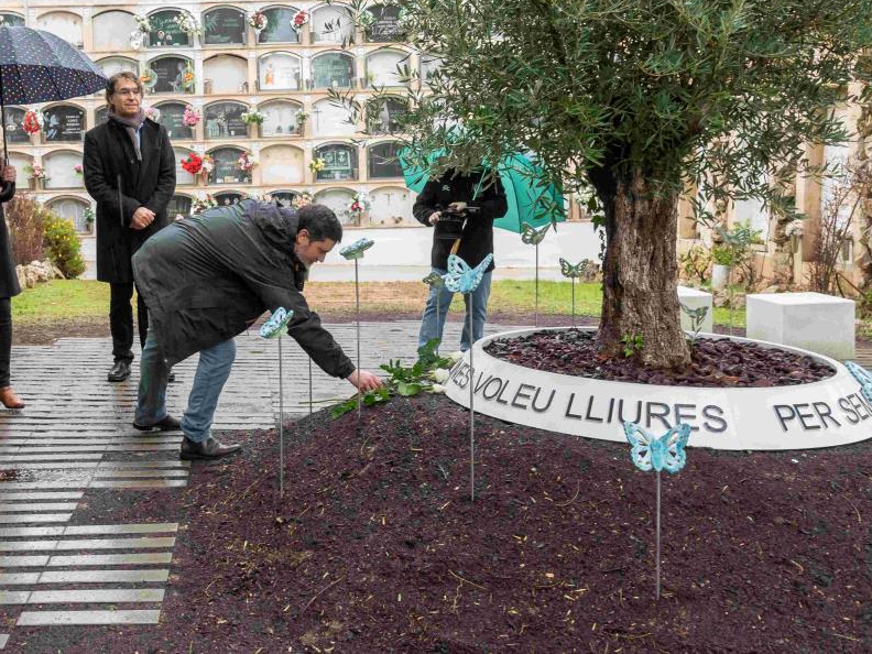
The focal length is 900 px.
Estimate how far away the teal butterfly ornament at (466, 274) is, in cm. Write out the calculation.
Opposite edges: (445, 287), (492, 255)
True size ≈ 20.0 cm
Size in the image = √((492 - 445)² + (287 - 255)²) = 57 px
Distance from the camera = focal length × true size / size in the image = 900 × 20.0 / 57 = 315.8 cm
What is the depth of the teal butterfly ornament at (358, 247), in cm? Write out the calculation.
Opposite edges: (341, 256), (374, 241)
True size ≈ 14.6 cm
Size in the image = √((374 - 341)² + (256 - 241)²) = 36 px
Distance from the camera = focal length × true size / size in the image = 900 × 14.6 / 36 = 365.0 cm
